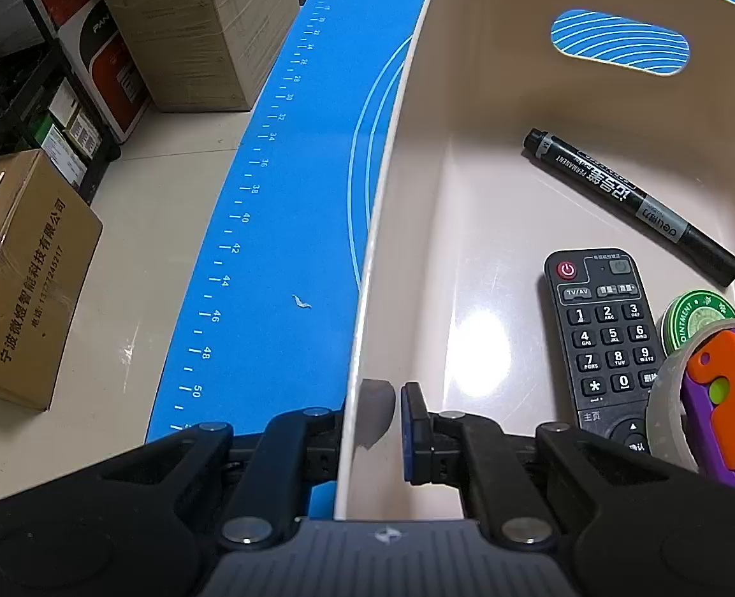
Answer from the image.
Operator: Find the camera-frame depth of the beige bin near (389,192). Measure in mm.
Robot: Maybe 114 mm.
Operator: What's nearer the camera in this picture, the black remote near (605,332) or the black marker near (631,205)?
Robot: The black remote is closest.
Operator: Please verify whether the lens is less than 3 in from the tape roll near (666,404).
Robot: no
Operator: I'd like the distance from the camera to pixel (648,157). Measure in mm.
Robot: 242 mm, roughly.
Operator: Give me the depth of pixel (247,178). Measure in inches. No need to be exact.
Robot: I'd estimate 11 in.
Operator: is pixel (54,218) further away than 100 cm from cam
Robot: no
